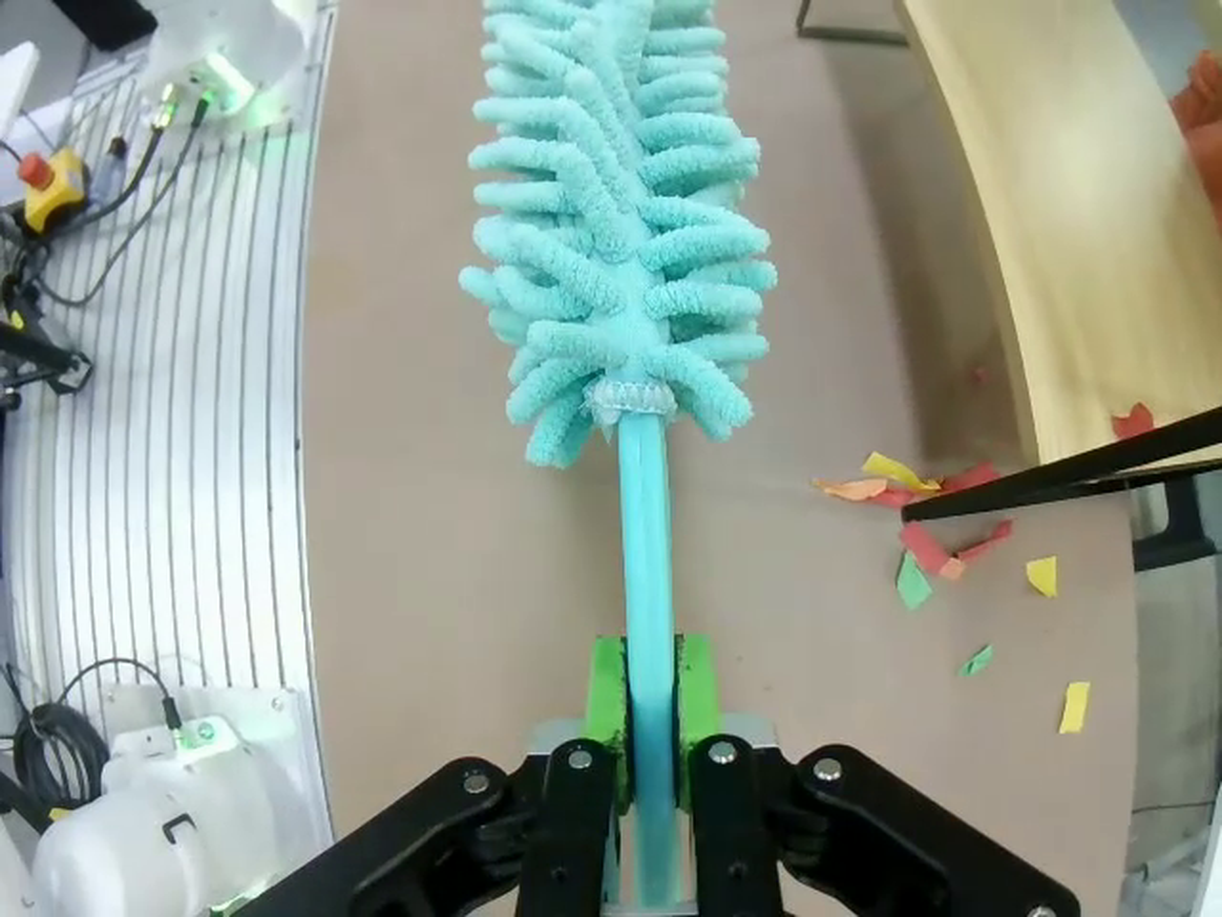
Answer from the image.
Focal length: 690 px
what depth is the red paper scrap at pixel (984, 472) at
42.7 centimetres
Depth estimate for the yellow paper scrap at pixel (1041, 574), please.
41.5 centimetres
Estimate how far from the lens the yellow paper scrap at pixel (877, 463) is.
43.0 centimetres
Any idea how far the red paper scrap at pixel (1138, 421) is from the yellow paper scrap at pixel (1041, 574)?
18.4 centimetres
